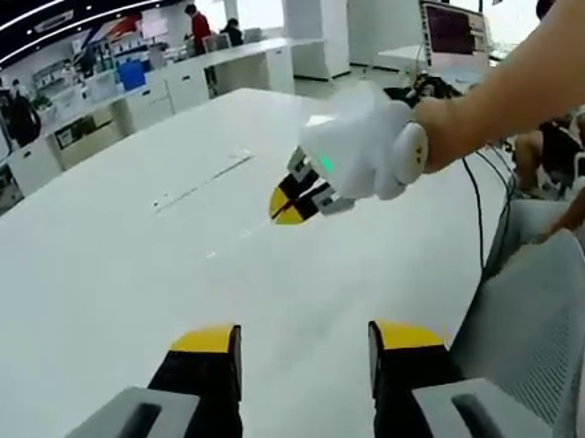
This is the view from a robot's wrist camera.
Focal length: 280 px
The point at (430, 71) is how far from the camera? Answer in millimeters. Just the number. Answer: 690
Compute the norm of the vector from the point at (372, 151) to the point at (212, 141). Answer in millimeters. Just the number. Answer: 722
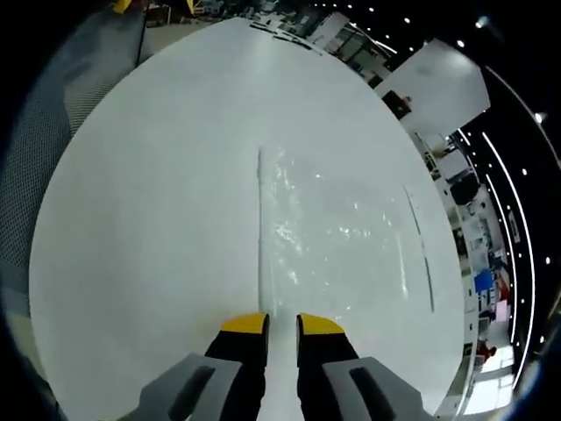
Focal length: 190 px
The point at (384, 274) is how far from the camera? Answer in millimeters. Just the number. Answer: 205
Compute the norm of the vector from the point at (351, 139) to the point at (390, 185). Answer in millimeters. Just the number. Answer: 120
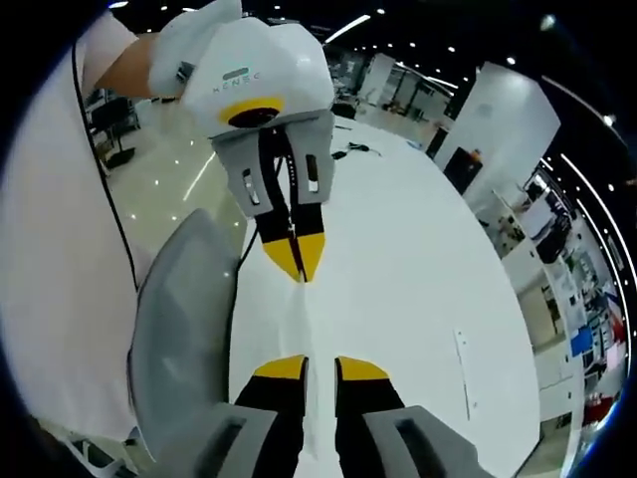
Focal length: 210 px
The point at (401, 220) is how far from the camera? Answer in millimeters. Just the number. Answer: 724
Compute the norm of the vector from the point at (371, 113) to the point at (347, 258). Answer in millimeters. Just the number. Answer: 6092
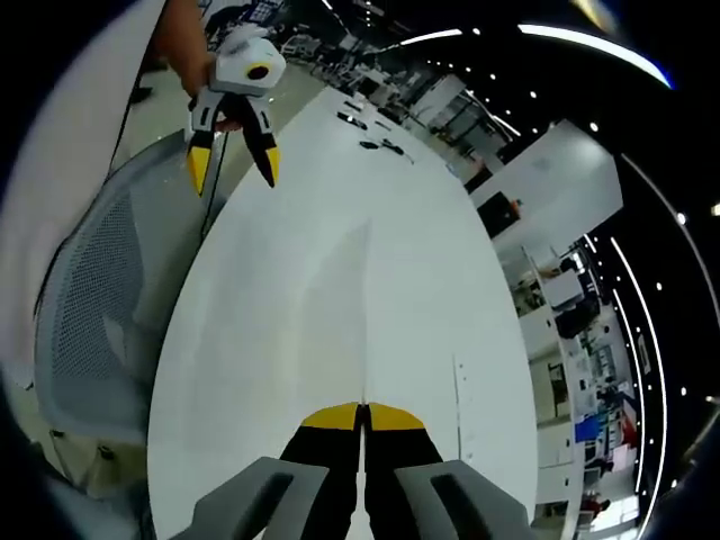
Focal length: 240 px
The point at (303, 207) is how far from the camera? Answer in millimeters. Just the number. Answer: 481
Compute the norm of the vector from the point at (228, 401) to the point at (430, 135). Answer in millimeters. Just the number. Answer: 6765
